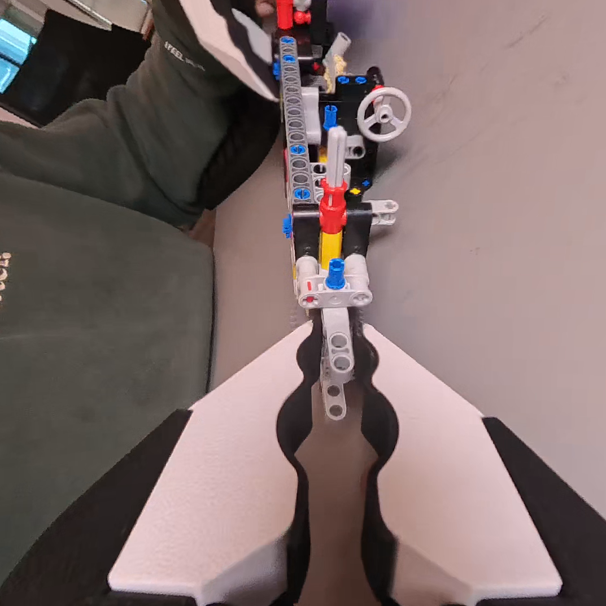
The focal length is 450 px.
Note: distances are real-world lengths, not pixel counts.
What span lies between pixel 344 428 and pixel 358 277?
0.083 m

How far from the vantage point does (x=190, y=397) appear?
13.64 inches

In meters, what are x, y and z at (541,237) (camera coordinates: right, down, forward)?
(0.081, -0.021, 0.151)

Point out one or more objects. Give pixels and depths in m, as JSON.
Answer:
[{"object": "small steering wheel", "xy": [384, 113], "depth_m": 0.204}, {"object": "chassis", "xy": [327, 177], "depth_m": 0.148}, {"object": "light grey beam", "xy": [339, 354], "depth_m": 0.138}]

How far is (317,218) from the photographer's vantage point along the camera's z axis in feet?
0.494

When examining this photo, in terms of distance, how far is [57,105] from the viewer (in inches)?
46.26

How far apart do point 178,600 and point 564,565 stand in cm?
5.5

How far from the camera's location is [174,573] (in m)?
0.061

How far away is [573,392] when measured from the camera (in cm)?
12.0

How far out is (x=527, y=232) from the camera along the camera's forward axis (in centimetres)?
15.6

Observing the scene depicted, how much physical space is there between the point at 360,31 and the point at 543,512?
0.360 meters

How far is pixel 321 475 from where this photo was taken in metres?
0.201

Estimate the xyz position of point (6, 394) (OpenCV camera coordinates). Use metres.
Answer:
(-0.187, 0.062, 0.303)

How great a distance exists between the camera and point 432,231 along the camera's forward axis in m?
0.200

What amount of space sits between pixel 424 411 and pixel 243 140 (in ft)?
1.336
